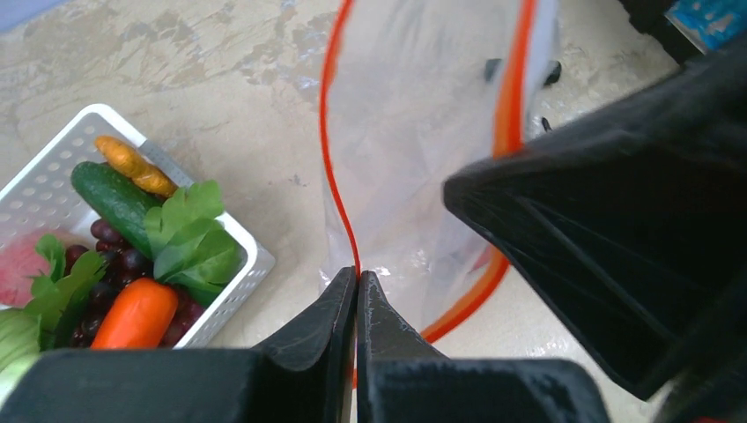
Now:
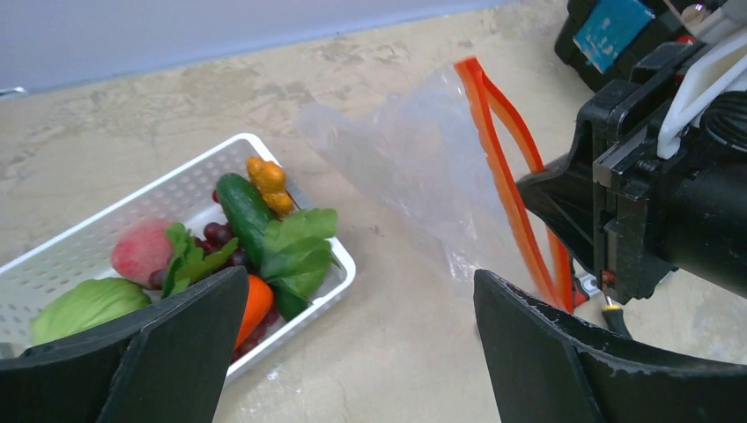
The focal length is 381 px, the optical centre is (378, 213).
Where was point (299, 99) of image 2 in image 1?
[175, 34]
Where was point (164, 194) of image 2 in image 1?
[24, 202]
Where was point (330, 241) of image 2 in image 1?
[221, 219]
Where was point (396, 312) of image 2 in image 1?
[335, 270]
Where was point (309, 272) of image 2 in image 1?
[214, 257]
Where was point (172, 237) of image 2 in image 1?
[42, 254]
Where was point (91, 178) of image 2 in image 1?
out of view
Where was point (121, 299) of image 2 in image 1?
[8, 335]
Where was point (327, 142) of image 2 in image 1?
[219, 84]
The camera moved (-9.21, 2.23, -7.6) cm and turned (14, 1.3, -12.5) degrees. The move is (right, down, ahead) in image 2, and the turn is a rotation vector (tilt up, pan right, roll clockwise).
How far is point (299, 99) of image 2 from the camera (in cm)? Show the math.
Same point in image 1: (175, 34)
Lens distortion: small
Corrected for the turn = (175, 34) rotated by (-14, -1.3, 12.5) degrees = (213, 100)
Disparity in x = 213 − 299 = -86 px
Pixels from centre = 213 − 378 = -165 px
Depth = (focal length × move right − pixels from centre × move ahead) ÷ disparity = (381 × (-9.21) − (-165) × (-7.6)) ÷ (-86) = (-3509.01 − 1254) ÷ (-86) = -4763.01 ÷ (-86) = 55.4 cm
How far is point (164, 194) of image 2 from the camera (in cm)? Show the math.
Same point in image 1: (24, 202)
Lens distortion: small
Corrected for the turn = (24, 202) rotated by (-14, -1.3, 12.5) degrees = (9, 216)
Disparity in x = 9 − 164 = -155 px
Pixels from centre = 9 − 378 = -369 px
Depth = (focal length × move right − pixels from centre × move ahead) ÷ disparity = (381 × (-9.21) − (-369) × (-7.6)) ÷ (-155) = (-3509.01 − 2804.4) ÷ (-155) = -6313.41 ÷ (-155) = 40.7 cm
